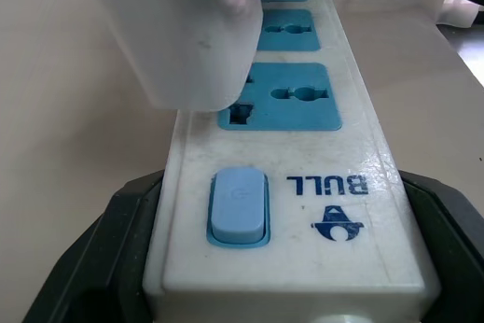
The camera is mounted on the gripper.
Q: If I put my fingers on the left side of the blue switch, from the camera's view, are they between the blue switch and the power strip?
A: no
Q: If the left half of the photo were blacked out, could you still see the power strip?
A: yes
